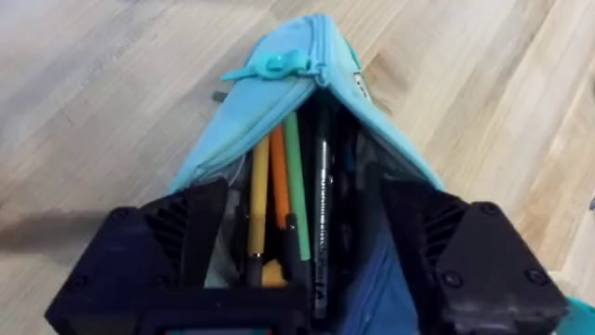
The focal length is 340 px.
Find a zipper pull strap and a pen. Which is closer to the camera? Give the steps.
Zipper pull strap: pixel (271, 66), depth ≈ 19.7 cm
Pen: pixel (258, 159), depth ≈ 21.9 cm
Compare the depths: 19.7 < 21.9
Answer: zipper pull strap
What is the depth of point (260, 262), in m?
0.219
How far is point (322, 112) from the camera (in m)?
0.235
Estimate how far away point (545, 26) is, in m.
0.402
